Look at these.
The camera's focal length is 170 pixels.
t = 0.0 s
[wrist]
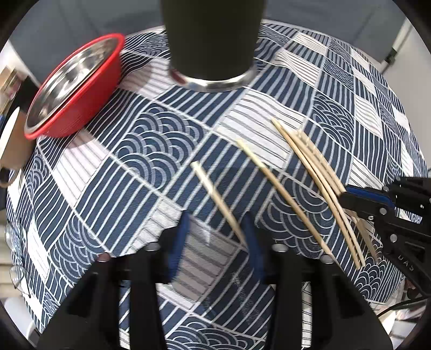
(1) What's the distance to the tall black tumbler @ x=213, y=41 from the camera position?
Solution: Roughly 11 centimeters.
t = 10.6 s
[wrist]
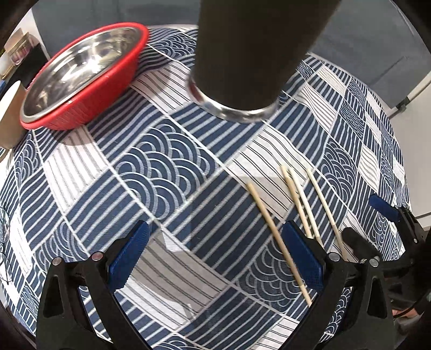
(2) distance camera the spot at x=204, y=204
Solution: Depth: 14 centimeters.
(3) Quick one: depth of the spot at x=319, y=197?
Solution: It's roughly 16 centimeters from the lens.
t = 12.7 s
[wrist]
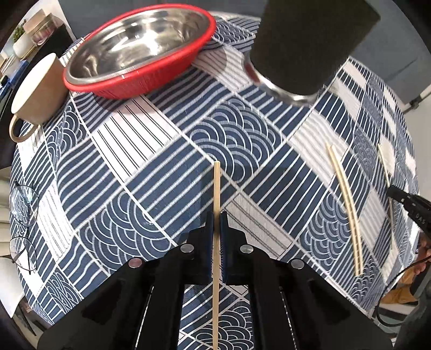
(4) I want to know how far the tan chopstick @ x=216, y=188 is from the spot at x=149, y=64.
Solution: My estimate is 11 centimeters.
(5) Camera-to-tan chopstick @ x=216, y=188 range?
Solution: I'd say 13 centimeters.
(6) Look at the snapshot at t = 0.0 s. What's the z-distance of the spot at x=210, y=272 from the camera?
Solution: The spot at x=210, y=272 sits about 12 centimeters away.
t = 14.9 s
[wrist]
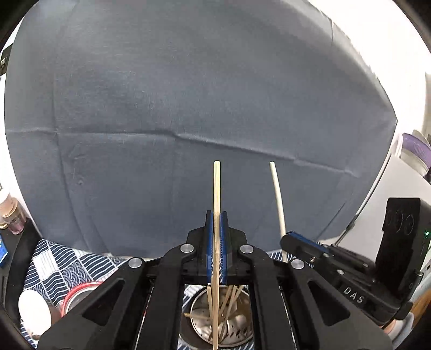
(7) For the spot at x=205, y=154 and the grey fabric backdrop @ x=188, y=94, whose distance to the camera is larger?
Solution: The spot at x=205, y=154 is the farther one.
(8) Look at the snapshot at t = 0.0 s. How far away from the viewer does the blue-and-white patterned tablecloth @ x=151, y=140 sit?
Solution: Somewhere near 15 centimeters.
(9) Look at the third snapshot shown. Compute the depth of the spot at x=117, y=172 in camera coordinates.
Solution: About 14 centimeters.
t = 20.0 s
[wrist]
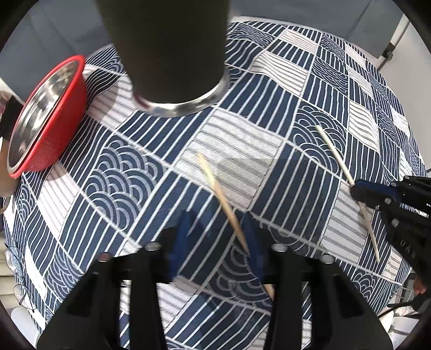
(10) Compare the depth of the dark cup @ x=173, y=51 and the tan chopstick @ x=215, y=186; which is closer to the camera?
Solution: The dark cup sits closer.
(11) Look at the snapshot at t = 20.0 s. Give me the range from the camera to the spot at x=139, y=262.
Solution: That's 6 centimeters.
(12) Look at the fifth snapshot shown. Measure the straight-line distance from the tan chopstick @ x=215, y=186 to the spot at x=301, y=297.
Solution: The distance is about 10 centimeters.
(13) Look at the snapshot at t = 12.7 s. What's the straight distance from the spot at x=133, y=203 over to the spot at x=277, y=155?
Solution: 14 centimeters
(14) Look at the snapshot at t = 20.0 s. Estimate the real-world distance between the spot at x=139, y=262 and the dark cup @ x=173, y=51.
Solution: Approximately 13 centimeters.
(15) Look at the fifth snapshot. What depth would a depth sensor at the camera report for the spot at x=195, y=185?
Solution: Roughly 13 centimeters from the viewpoint.
